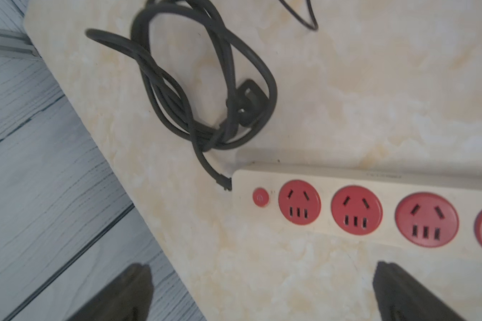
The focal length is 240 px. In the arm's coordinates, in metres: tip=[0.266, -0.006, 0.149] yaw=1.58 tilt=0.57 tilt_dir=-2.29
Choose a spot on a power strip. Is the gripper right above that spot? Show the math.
Power strip: at (472, 196)
Spot straight below the gripper: (313, 186)
Offset right in the image ≈ 0.100 m
Offset up in the image ≈ 0.006 m (measured parallel to the ground, though from here the point appears below the landing spot)
Image right, in the arm's axes = (cos(yaw), sin(yaw)) = (cos(1.58), sin(1.58)) = (-0.009, 1.000)
Image up, in the arm's axes = (-sin(yaw), cos(yaw)) = (-1.000, -0.009)
Move = offset right × image right + offset up × image up = 0.100 × (-0.009, 1.000) + 0.006 × (-1.000, -0.009) = (-0.007, 0.100) m
Goal = tip + move = (0.266, -0.006) + (-0.007, 0.100) = (0.259, 0.094) m
Distance to move = √((-0.007)² + 0.100²) = 0.100 m
Lined up (within 0.02 m)? 0.100 ≥ 0.02, so no
